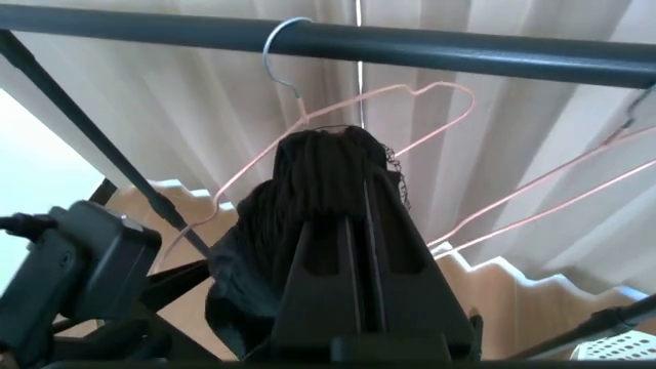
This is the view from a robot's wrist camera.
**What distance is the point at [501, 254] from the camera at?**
1230 millimetres

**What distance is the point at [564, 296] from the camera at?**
1218 millimetres

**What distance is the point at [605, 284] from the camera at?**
1117 millimetres

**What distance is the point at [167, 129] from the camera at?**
1106 millimetres

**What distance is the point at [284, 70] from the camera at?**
749 millimetres

